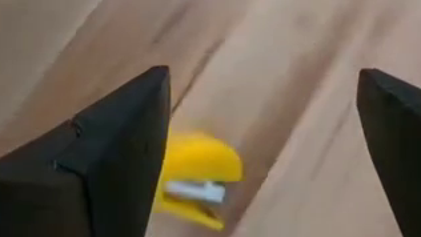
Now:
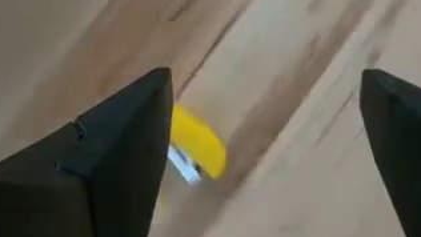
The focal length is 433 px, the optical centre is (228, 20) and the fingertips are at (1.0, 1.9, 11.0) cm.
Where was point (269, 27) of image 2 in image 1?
[260, 41]
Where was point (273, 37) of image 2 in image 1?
[264, 53]
